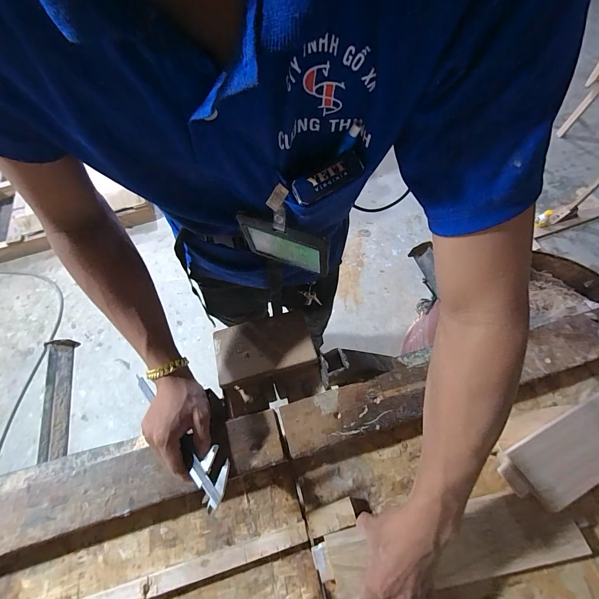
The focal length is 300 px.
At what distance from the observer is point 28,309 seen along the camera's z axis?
1.403 meters

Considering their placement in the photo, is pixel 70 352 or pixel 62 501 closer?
pixel 62 501

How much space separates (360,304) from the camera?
136.3cm

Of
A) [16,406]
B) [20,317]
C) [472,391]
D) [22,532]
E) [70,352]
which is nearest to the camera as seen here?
[472,391]

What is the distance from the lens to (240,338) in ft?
1.614

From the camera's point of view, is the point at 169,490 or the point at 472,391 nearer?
the point at 472,391

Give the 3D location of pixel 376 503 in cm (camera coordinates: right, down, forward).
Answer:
(10.4, 27.7, 40.5)

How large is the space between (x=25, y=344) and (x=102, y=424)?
1.798 ft

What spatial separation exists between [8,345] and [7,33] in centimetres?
164.4

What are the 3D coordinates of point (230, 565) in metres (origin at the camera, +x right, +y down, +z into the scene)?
(-0.084, 0.323, 0.363)

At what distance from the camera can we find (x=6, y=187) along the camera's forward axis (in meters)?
1.726

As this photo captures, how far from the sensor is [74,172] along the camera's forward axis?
0.312m

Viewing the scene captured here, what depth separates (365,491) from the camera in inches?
16.21

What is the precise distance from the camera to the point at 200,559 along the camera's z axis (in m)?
0.372

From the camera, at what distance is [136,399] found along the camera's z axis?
47.68 inches

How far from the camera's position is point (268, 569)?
14.88 inches

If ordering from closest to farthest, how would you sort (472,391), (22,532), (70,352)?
(472,391) < (22,532) < (70,352)

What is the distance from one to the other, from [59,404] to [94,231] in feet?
1.307

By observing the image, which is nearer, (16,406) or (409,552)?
(409,552)

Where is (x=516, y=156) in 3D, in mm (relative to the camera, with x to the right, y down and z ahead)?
(127, -84, 175)

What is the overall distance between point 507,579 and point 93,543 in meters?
0.526

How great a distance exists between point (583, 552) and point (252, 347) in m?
0.487

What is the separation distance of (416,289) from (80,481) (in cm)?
127.6
